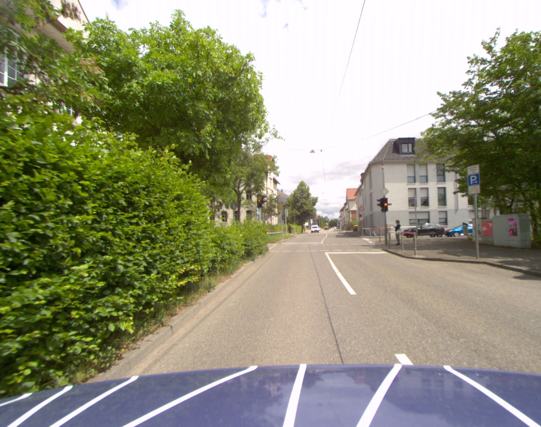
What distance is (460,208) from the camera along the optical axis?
30.5 metres

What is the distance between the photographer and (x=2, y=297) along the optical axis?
210 centimetres

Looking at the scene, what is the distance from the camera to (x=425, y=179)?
31.4 m

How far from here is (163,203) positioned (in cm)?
421

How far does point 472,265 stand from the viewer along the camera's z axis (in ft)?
29.5

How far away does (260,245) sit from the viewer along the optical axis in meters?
12.5

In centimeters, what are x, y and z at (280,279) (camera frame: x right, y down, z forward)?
(37, 198, 828)

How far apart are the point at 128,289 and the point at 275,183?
65.7 m

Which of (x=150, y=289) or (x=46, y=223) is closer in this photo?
(x=46, y=223)

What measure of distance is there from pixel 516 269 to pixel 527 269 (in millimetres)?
290

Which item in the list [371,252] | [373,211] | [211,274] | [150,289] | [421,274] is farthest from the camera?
[373,211]

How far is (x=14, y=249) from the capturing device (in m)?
2.18

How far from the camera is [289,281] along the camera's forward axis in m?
7.99

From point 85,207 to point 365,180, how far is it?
4183 centimetres

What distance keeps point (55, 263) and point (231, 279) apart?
5917 millimetres

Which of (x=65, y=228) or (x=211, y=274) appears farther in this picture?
(x=211, y=274)

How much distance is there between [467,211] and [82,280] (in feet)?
122

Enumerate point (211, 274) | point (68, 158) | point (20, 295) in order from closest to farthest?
point (20, 295), point (68, 158), point (211, 274)

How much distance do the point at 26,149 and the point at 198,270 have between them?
11.4 feet

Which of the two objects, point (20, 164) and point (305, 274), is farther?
point (305, 274)

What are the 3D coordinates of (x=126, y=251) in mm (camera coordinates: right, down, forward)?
(-1612, 440, 3439)

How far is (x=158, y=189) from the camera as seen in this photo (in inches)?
173

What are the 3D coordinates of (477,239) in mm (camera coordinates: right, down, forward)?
(12048, 1491, 14827)
